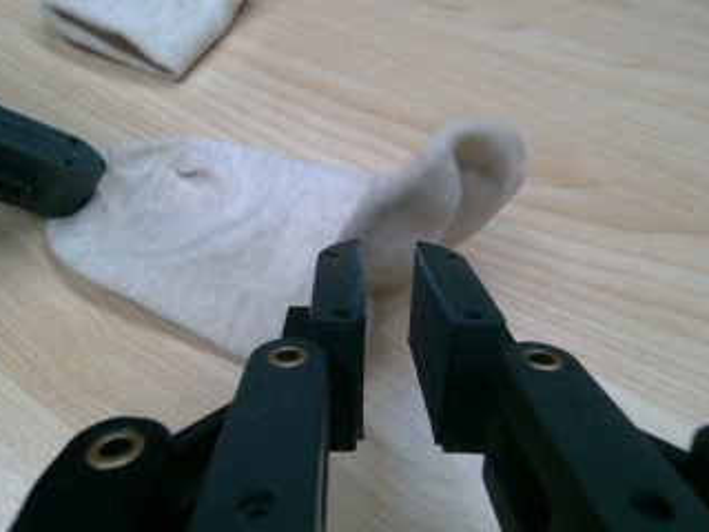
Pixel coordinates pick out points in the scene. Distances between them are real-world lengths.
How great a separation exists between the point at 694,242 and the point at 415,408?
0.122m

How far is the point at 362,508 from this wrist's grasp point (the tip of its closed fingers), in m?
0.053

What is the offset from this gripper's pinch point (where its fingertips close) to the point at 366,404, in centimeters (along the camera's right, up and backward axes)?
(-0.4, -3.1, -1.9)

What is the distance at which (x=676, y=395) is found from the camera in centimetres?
13.8

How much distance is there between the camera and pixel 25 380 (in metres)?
0.130

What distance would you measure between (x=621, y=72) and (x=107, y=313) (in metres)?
0.251

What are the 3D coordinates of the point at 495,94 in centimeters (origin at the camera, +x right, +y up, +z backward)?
(6.4, 7.8, -21.9)

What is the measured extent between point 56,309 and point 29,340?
0.037 ft

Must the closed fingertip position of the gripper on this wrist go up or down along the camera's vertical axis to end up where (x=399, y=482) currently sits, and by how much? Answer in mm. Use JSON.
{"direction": "down", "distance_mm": 47}

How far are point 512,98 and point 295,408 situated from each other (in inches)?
8.01

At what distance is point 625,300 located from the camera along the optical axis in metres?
0.156

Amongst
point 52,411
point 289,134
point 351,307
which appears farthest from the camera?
point 289,134

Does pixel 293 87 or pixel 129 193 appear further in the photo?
pixel 293 87

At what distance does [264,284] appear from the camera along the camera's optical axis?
0.499ft

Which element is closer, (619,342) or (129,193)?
(619,342)

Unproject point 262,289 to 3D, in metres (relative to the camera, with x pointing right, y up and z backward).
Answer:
(-0.029, -0.007, -0.151)

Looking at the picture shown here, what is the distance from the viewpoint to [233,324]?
143mm

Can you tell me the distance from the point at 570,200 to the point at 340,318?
141 mm

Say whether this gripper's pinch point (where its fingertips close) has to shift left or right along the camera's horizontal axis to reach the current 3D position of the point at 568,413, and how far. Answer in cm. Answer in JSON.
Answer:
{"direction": "right", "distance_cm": 1.7}

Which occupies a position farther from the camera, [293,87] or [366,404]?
[293,87]

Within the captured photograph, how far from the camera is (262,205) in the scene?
172 millimetres

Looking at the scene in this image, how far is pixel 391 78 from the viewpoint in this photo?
0.223 metres

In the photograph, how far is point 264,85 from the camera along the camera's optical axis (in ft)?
0.705

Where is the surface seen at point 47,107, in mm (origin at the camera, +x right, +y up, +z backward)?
(-129, 66, -198)

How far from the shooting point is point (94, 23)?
0.206 m

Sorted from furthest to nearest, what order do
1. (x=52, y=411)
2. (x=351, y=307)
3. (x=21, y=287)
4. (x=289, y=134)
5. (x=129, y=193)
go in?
1. (x=289, y=134)
2. (x=129, y=193)
3. (x=21, y=287)
4. (x=52, y=411)
5. (x=351, y=307)
